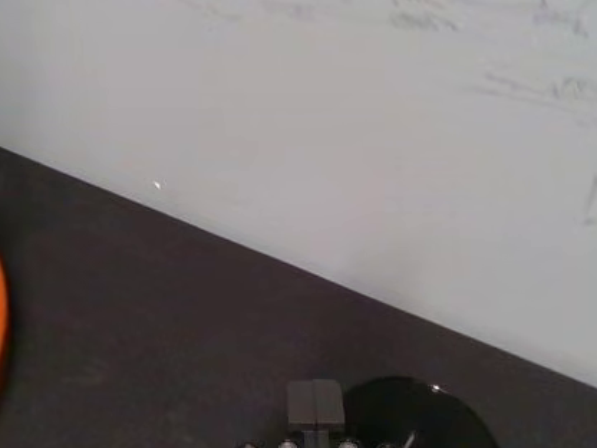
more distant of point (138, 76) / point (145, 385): point (138, 76)
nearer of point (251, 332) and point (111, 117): point (251, 332)
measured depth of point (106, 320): 32.0 cm
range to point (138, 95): 38.4 cm
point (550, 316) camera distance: 35.0 cm
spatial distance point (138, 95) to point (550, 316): 30.4 cm
